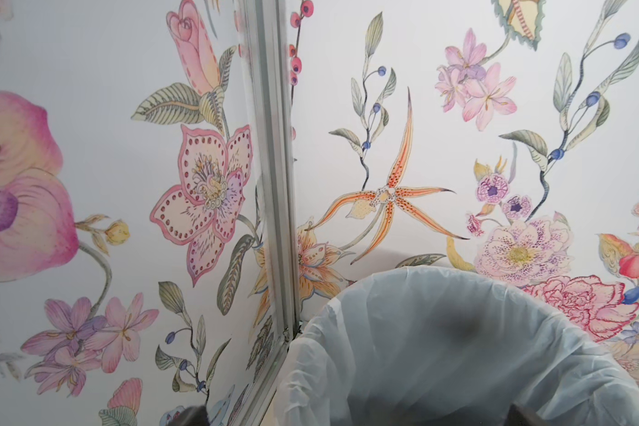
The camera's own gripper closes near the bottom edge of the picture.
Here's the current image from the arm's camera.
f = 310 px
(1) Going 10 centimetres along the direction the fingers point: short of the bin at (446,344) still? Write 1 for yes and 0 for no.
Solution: 1
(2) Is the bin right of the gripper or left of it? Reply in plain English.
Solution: Horizontally, the bin is offset from the gripper to the right.
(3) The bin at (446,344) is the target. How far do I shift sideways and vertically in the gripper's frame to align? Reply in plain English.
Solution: In the gripper frame, pointing the fingers straight at the bin at (446,344) calls for a shift of 9.1 centimetres to the right and 13.7 centimetres down.
